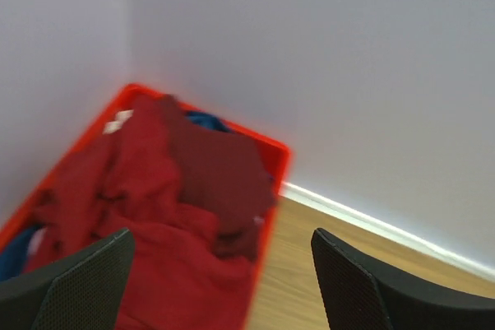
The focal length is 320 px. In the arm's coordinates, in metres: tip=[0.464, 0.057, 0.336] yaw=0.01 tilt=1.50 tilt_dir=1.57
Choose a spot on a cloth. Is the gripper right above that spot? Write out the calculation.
Cloth: pixel (187, 297)
Going straight down, the gripper lands at: (178, 326)
Error right in the image ≈ 0.005 m
Error up in the image ≈ 0.024 m
Image right, in the arm's axes = (cos(yaw), sin(yaw)) = (cos(0.01), sin(0.01)) = (1.000, 0.010)
Image up, in the arm's axes = (-sin(yaw), cos(yaw)) = (-0.010, 1.000)
Move = error right × image right + error up × image up = 0.005 × (1.000, 0.010) + 0.024 × (-0.010, 1.000) = (0.005, 0.024) m
Target = tip + move = (0.464, 0.057) + (0.005, 0.024) = (0.469, 0.081) m
Distance to move = √(0.005² + 0.024²) = 0.025 m
Lined up (within 0.02 m)? 0.025 ≥ 0.02, so no
